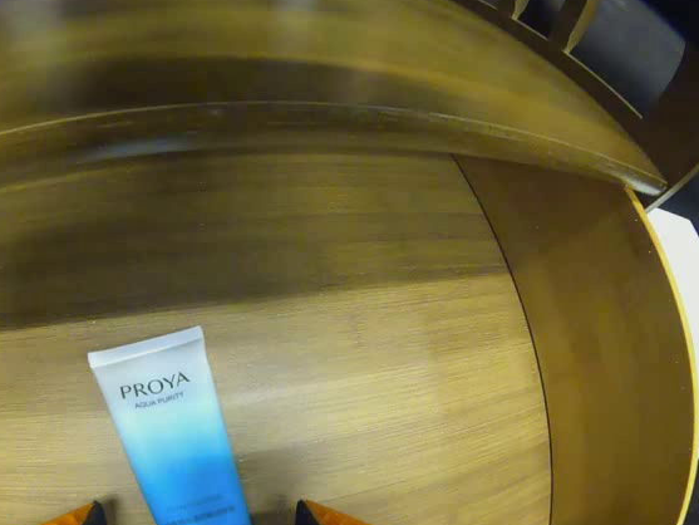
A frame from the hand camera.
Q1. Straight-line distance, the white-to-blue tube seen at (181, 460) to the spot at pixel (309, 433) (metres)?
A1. 0.054 meters

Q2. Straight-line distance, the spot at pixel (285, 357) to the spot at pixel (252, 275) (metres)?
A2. 0.041 meters

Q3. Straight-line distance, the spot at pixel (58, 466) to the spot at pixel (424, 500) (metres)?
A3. 0.154 meters

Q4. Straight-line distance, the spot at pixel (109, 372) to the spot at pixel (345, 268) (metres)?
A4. 0.114 meters

